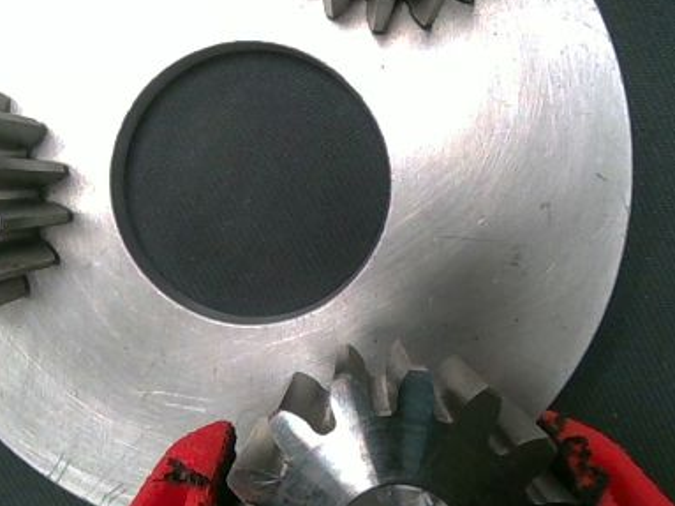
Between point (4, 256) and point (237, 173), the greater distance from the camera belongs to point (237, 173).
The distance between the lens and point (603, 395) is 135 mm.
Point (441, 67) is at a depth of 120 mm.
The Euclidean distance from point (480, 268) to point (603, 395) measures 39 mm.
From the lens, point (51, 0) is about 120 mm away.
